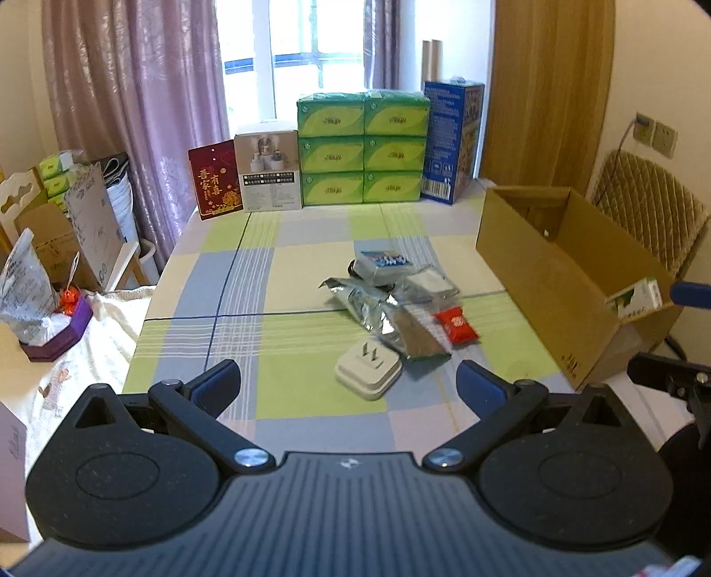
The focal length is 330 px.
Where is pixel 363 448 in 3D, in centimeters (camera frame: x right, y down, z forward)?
(1.4, 16.9, 30.9)

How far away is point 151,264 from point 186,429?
1.719m

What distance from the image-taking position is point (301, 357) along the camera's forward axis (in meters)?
0.408

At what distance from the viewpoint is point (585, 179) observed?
35.99 inches

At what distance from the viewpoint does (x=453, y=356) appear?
405mm

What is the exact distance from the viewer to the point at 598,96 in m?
0.717

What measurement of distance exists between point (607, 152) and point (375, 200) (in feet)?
2.655

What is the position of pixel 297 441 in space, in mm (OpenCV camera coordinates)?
(-54, 165, 316)

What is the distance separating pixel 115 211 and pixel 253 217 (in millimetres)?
981

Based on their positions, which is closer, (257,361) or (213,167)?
(257,361)

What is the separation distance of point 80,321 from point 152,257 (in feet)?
2.688

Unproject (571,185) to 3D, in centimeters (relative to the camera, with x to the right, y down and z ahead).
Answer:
(76.5, -33.9, 92.3)

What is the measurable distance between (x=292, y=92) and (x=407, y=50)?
673 mm

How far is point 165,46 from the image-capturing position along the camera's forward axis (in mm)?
1035

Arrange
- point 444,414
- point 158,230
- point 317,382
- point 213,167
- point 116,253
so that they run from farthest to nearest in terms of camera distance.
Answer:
point 158,230, point 116,253, point 213,167, point 317,382, point 444,414

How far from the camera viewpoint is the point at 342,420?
0.336 m

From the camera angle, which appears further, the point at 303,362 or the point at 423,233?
the point at 423,233

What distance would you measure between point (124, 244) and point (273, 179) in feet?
3.346

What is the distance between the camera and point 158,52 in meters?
1.041

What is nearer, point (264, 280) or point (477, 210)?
point (264, 280)

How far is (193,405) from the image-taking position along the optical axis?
0.078 metres

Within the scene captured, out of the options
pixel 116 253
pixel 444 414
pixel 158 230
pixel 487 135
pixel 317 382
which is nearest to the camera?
pixel 444 414

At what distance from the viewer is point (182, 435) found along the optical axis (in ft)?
0.229
